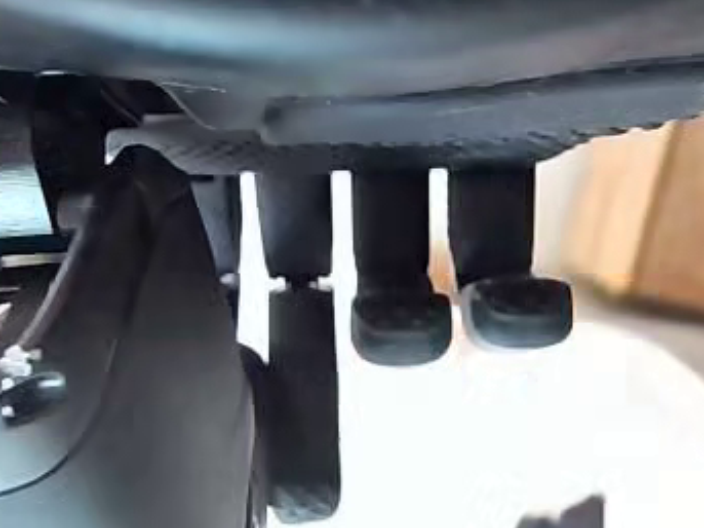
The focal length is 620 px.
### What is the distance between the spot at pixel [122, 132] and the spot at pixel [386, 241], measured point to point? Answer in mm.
Looks like 76 mm.

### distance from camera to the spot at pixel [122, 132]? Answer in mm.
The depth is 75 mm.

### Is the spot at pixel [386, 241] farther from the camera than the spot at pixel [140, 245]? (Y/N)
Y

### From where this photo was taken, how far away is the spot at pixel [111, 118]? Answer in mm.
It's about 65 mm away.

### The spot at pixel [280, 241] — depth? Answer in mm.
133 mm, roughly.

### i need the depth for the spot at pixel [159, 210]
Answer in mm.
It's about 62 mm away.

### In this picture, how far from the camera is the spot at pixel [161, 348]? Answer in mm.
I'd estimate 60 mm.

